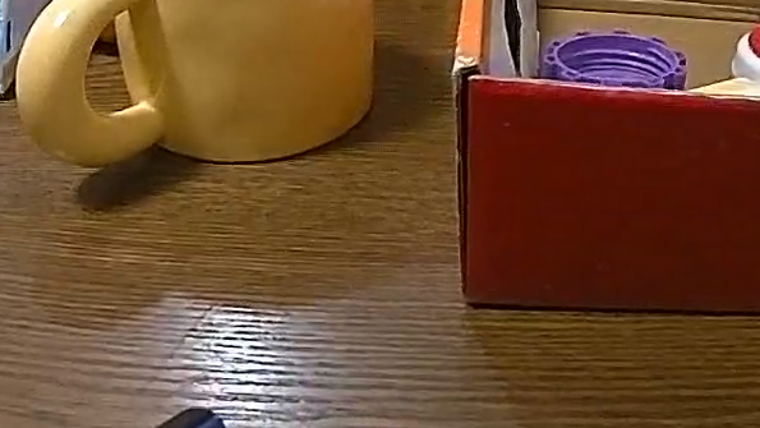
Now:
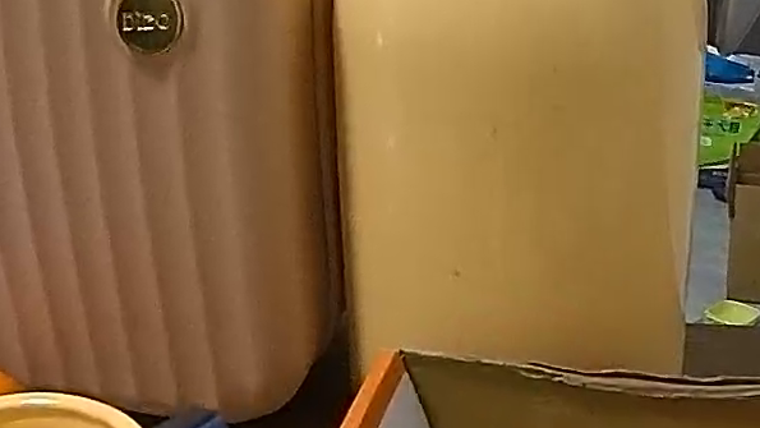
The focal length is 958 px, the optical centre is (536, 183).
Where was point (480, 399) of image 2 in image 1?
out of view
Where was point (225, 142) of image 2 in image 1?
out of view
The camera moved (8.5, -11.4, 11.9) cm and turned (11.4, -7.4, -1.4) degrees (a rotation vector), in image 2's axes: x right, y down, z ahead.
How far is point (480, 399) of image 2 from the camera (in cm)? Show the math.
Same point in image 1: out of view, so can't triangulate
Depth ~ 31.6 cm
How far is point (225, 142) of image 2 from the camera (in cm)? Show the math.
Same point in image 1: out of view, so can't triangulate
Depth ~ 31.5 cm
